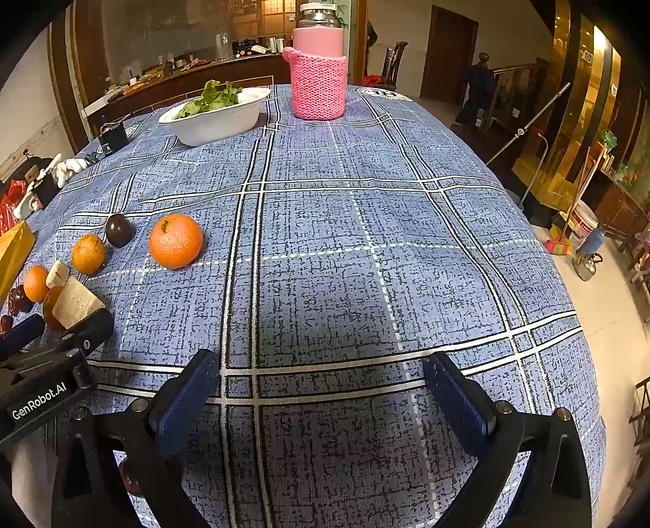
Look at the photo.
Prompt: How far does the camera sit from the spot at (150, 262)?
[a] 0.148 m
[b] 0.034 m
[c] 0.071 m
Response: a

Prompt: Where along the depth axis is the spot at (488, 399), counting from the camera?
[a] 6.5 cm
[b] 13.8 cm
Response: a

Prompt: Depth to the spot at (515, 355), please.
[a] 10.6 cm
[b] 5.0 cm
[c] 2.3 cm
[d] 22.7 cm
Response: a

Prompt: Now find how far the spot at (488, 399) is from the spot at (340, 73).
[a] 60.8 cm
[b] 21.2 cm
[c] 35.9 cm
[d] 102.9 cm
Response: c

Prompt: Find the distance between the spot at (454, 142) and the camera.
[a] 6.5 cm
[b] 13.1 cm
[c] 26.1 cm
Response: c

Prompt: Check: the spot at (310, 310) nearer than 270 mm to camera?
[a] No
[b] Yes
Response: b

